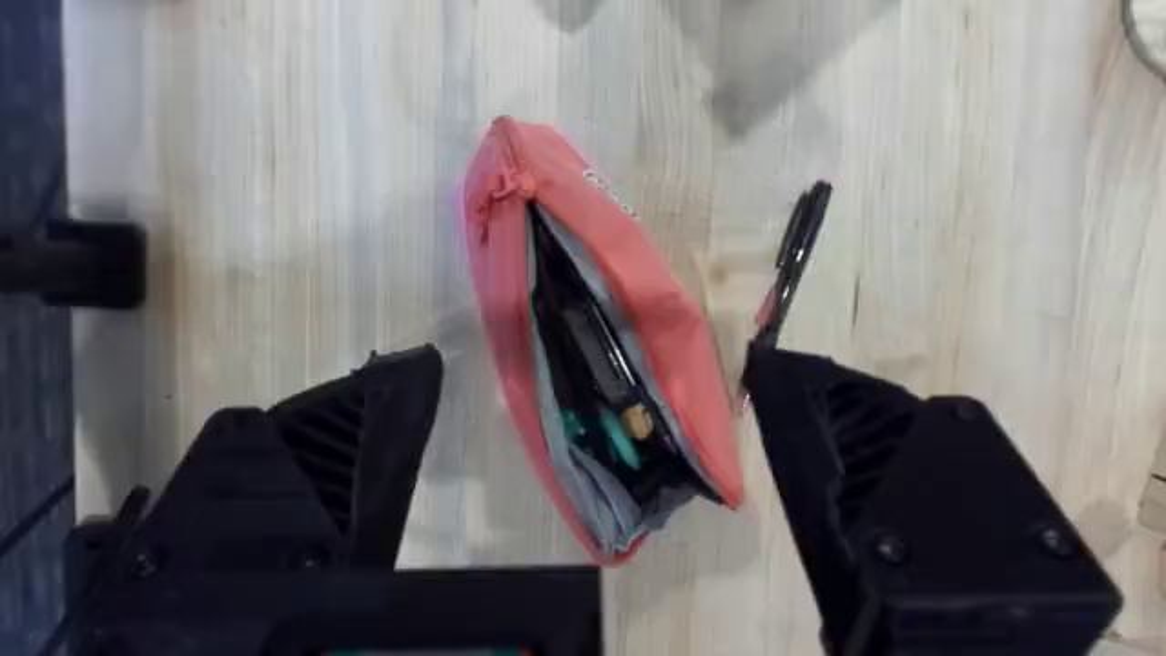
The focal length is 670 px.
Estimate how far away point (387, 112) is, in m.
0.374
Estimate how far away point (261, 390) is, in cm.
38.2
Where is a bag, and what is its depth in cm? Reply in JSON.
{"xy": [605, 356], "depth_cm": 36.3}
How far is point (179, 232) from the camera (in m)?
0.373
